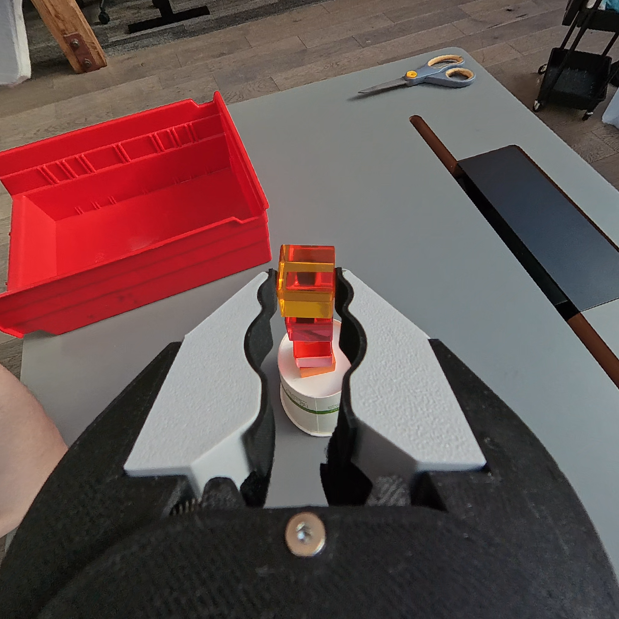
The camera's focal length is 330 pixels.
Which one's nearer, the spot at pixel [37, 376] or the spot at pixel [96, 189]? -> The spot at pixel [37, 376]
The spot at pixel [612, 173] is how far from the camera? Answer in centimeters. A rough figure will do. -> Roughly 143 cm
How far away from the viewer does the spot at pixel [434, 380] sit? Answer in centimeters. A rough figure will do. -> Roughly 8 cm
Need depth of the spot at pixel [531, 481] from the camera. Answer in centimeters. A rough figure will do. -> Roughly 6 cm
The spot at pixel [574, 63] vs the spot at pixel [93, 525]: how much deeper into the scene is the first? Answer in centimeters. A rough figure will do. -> Roughly 161 cm
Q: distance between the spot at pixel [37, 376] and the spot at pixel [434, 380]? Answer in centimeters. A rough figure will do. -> Roughly 44 cm
